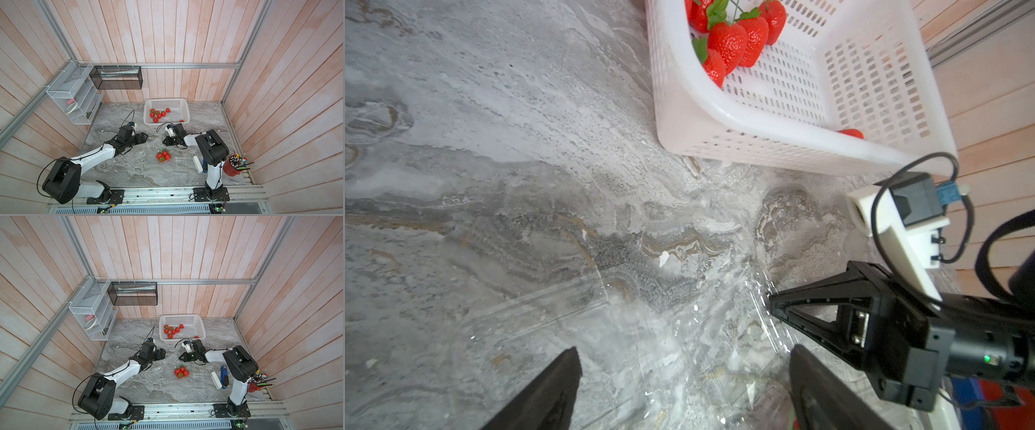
Work out how far left or right the empty box at (x=644, y=335) is from the claw. No need to be exact.

left: 0.03 m

What forward advance puts the fingertips level with the empty box at (x=644, y=335)? No need to be exact.

approx. 0.06 m

